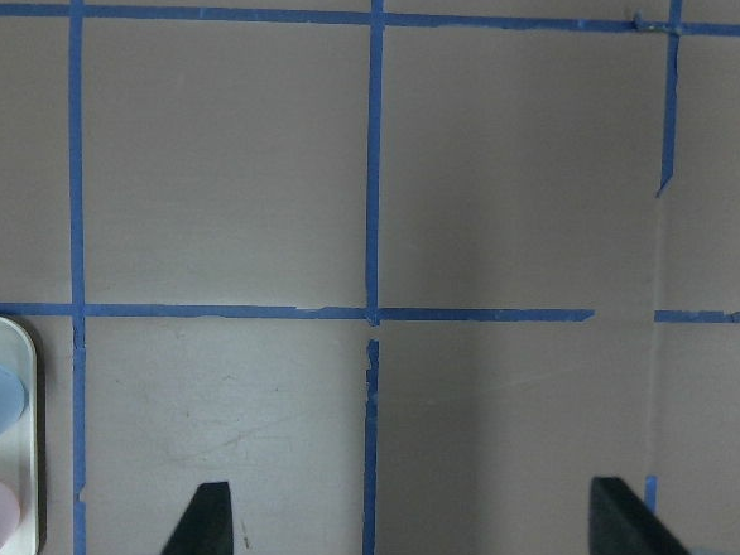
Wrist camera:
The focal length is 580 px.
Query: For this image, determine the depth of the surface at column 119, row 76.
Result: 463mm
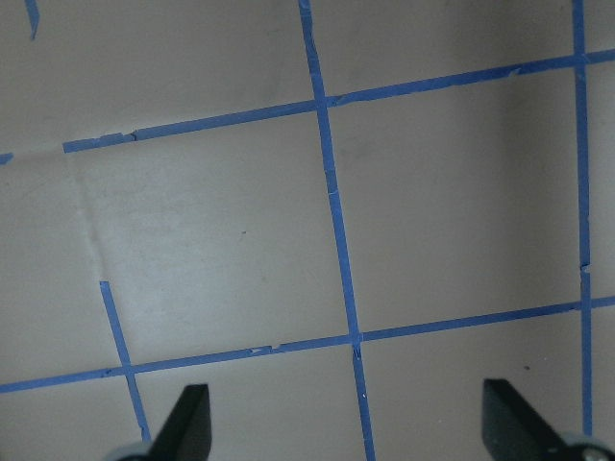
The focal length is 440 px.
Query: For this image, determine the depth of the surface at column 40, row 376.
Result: 480mm
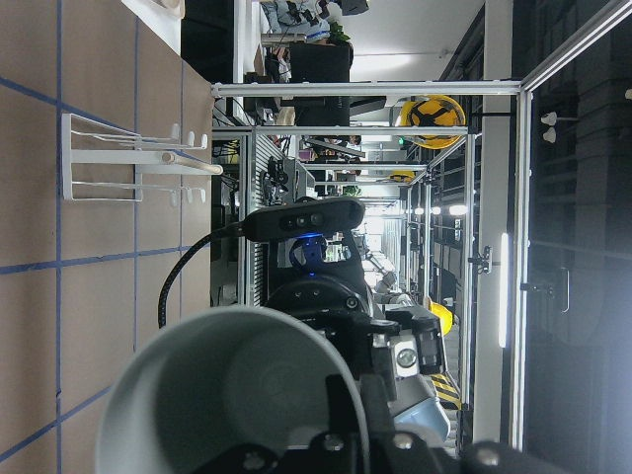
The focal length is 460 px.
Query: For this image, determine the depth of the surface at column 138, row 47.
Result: 912mm
